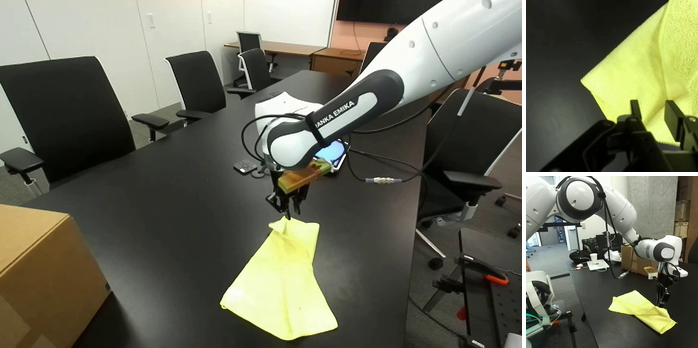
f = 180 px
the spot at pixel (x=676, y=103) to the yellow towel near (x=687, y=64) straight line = 0.052 m
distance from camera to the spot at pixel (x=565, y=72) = 0.274 m
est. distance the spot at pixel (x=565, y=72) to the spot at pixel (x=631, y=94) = 0.106 m
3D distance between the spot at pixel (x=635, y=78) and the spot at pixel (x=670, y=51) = 0.058 m
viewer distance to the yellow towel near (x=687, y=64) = 0.227 m
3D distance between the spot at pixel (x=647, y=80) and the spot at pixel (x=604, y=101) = 0.068 m
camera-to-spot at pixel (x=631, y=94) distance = 0.249 m
